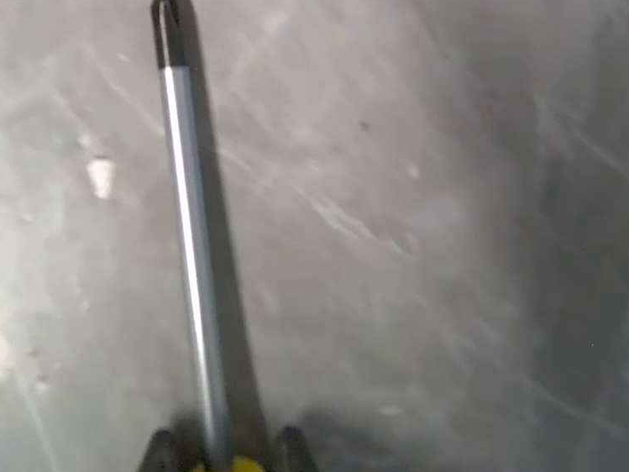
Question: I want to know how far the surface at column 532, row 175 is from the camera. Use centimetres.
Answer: Roughly 10.5 centimetres from the viewpoint.

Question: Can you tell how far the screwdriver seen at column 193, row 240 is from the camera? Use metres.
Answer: About 0.091 metres.

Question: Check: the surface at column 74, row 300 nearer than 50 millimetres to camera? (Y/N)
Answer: N

